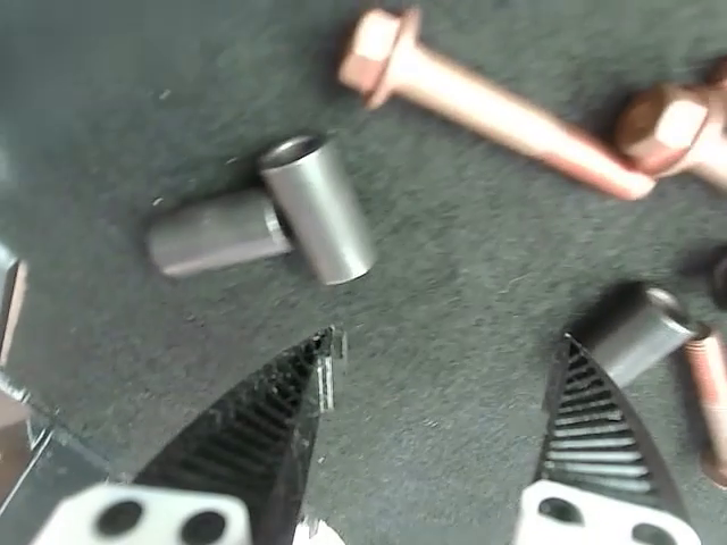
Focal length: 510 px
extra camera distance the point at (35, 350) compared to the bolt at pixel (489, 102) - 7cm.
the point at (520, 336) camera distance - 17cm.
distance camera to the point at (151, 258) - 16cm.
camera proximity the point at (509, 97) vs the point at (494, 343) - The point at (509, 97).
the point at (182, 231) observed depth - 15cm.
